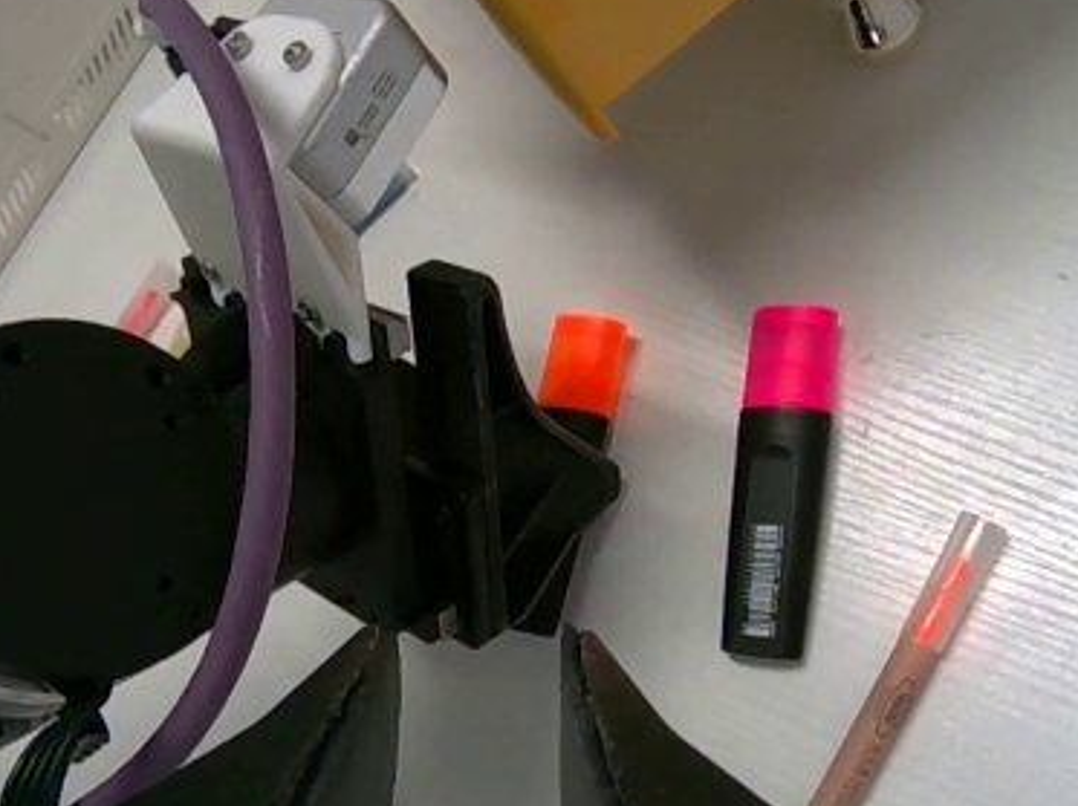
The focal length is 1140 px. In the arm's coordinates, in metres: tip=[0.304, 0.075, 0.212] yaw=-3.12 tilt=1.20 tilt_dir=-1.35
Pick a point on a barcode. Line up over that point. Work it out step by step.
Barcode: at (767, 538)
Spot straight below the gripper: (825, 755)
Offset right in the picture: about -0.010 m
Offset up in the picture: about 0.060 m
Picture right, in the arm's axes = (cos(yaw), sin(yaw)) = (cos(-3.12), sin(-3.12)) = (-1.000, -0.022)
Picture up, in the arm's axes = (-sin(yaw), cos(yaw)) = (0.022, -1.000)
Move = offset right * picture right + offset up * picture up = -0.010 * (-1.000, -0.022) + 0.060 * (0.022, -1.000) = (0.011, -0.060) m
Target = tip + move = (0.304, 0.075) + (0.011, -0.060) = (0.315, 0.015) m
Length of the move = sqrt(0.011^2 + (-0.060)^2) = 0.061 m
Already lined up (within 0.02 m)? 0.061 >= 0.02, so no
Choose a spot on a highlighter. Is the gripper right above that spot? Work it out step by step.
Highlighter: at (793, 365)
Spot straight below the gripper: (825, 755)
Offset right in the picture: about 0.002 m
Offset up in the picture: about 0.111 m
Picture right, in the arm's axes = (cos(yaw), sin(yaw)) = (cos(-3.12), sin(-3.12)) = (-1.000, -0.022)
Picture up, in the arm's axes = (-sin(yaw), cos(yaw)) = (0.022, -1.000)
Move = offset right * picture right + offset up * picture up = 0.002 * (-1.000, -0.022) + 0.111 * (0.022, -1.000) = (0.000, -0.111) m
Target = tip + move = (0.304, 0.075) + (0.000, -0.111) = (0.304, -0.036) m
Length of the move = sqrt(0.000^2 + (-0.111)^2) = 0.111 m
Lined up (within 0.02 m)? 0.111 >= 0.02, so no
